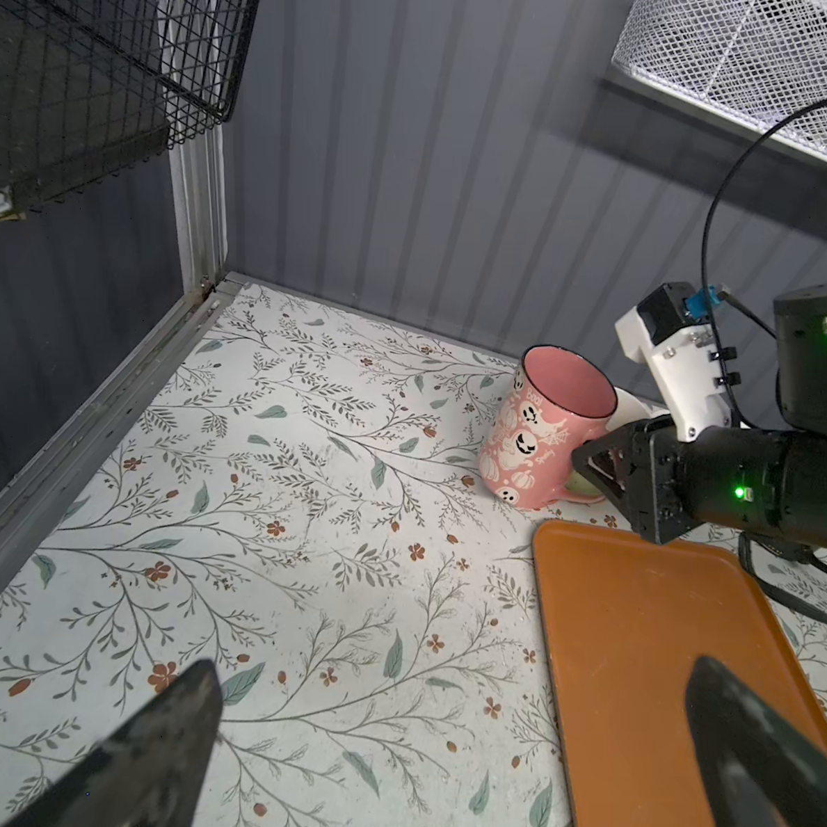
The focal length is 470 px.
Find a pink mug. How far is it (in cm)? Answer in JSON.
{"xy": [536, 433], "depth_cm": 39.5}
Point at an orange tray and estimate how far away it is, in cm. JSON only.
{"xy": [637, 635], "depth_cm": 44.2}
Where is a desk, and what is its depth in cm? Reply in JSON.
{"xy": [291, 550], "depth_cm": 40.4}
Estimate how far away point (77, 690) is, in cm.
30.1
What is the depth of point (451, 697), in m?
0.363
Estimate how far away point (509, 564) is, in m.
0.459
